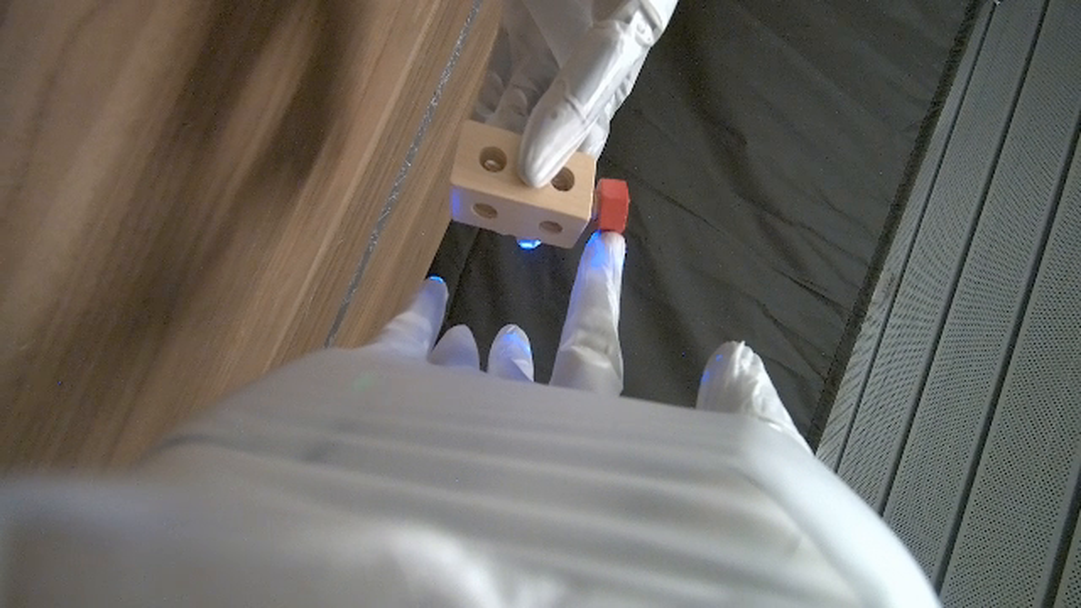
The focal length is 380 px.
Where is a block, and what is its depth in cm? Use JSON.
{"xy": [519, 186], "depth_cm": 13.9}
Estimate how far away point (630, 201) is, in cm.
69.6
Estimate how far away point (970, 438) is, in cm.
115.2
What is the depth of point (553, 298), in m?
0.671
